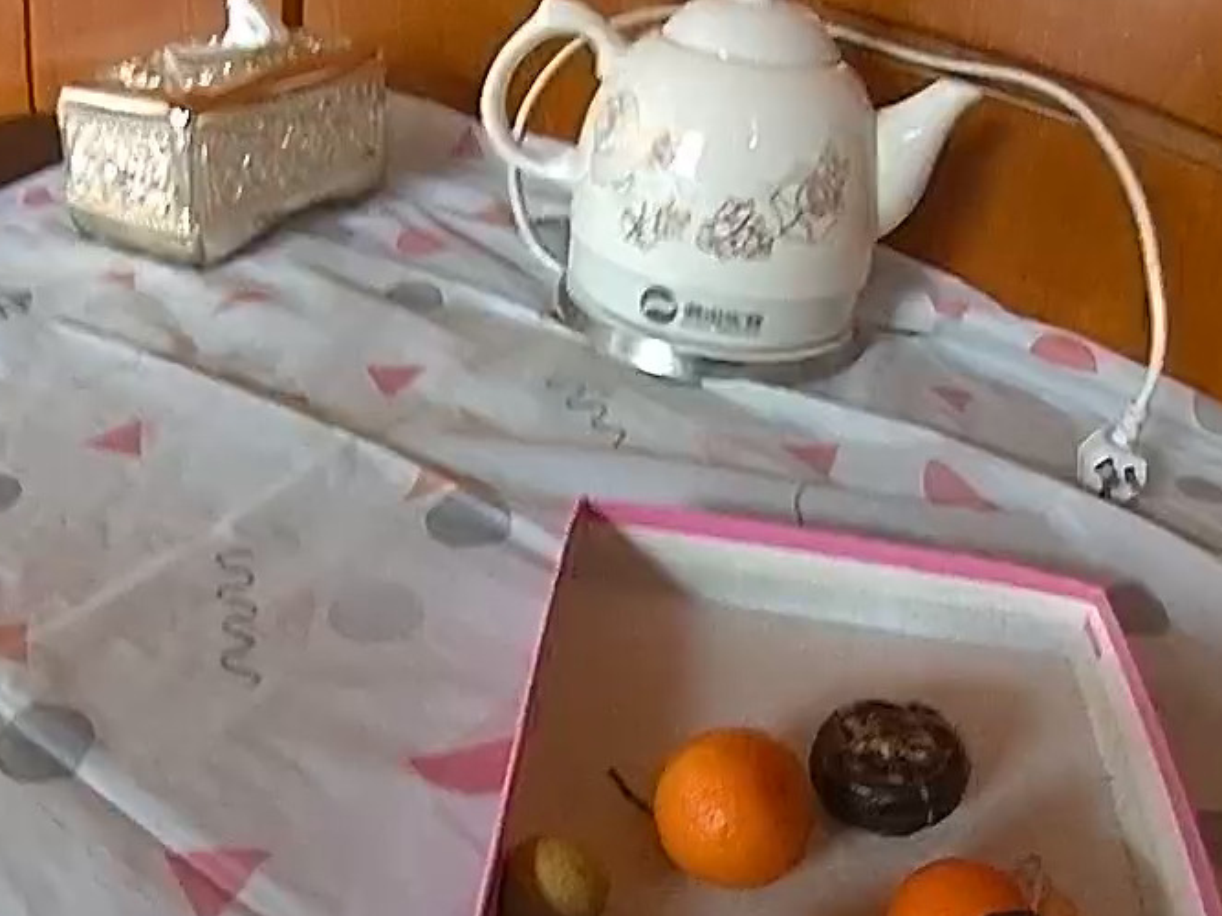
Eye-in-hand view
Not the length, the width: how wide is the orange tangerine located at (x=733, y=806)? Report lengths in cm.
The orange tangerine located at (x=733, y=806) is approximately 3.9 centimeters in width.

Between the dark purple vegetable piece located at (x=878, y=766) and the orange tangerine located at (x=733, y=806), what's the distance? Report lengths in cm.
The distance from the dark purple vegetable piece located at (x=878, y=766) to the orange tangerine located at (x=733, y=806) is 5.4 centimeters.

